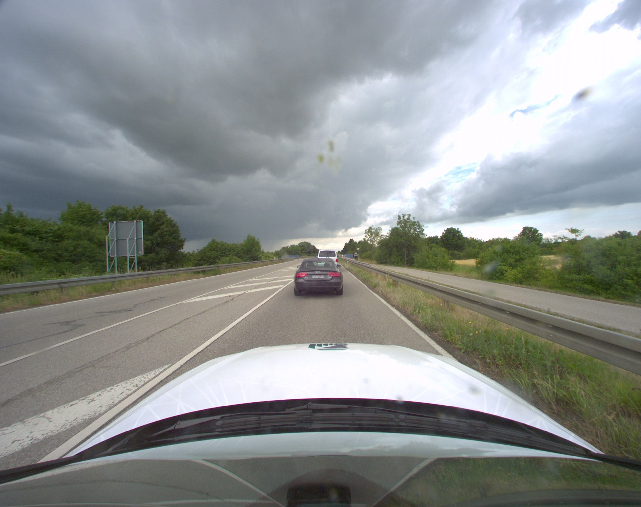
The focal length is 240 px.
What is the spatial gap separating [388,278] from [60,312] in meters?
10.4

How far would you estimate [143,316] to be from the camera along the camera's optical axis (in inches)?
239

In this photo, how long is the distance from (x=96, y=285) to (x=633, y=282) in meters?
19.8

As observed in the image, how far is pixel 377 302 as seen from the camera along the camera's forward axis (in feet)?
24.6

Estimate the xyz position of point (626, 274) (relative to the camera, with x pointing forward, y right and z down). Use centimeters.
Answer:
(770, 968, 71)

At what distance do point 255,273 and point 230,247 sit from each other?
65.9 ft

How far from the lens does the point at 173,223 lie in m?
31.3

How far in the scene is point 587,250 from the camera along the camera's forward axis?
957 centimetres

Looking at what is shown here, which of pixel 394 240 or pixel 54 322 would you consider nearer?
pixel 54 322

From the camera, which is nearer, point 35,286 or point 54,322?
point 54,322

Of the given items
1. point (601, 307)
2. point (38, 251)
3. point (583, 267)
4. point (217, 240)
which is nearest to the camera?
point (601, 307)

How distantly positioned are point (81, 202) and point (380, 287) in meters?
32.8

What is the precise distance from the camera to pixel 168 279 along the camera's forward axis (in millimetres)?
14406

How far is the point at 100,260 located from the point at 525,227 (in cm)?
9246

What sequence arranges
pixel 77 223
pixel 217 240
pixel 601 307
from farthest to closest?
pixel 217 240 → pixel 77 223 → pixel 601 307

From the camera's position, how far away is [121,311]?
22.3 ft

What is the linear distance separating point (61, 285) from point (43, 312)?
2754mm

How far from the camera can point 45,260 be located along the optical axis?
655 inches

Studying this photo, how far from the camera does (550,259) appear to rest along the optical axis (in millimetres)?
11486

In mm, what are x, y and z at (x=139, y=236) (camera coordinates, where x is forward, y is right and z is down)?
(14043, -10863, -904)

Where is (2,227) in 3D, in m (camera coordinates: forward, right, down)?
(17.10, -23.01, -1.72)

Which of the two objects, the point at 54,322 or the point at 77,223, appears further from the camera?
the point at 77,223

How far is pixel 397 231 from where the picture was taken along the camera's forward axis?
1040 inches
